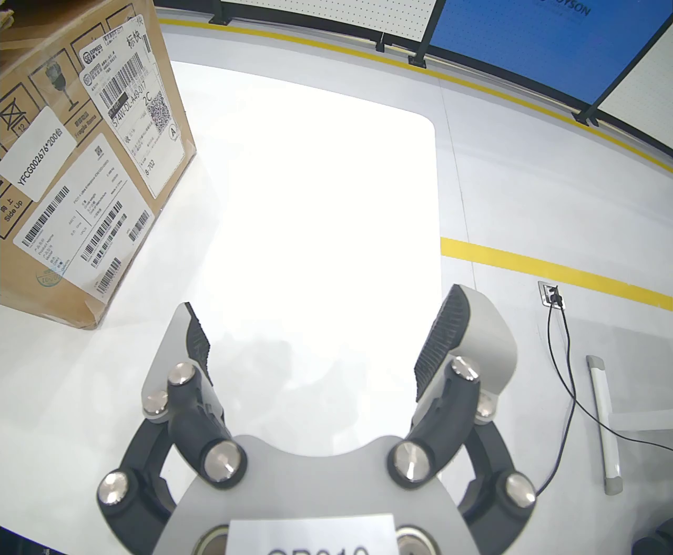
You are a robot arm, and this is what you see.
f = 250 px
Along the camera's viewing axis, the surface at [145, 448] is 2.7 inches out.
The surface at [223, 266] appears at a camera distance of 9.7 inches.
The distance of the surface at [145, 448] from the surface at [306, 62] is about 85.2 inches.
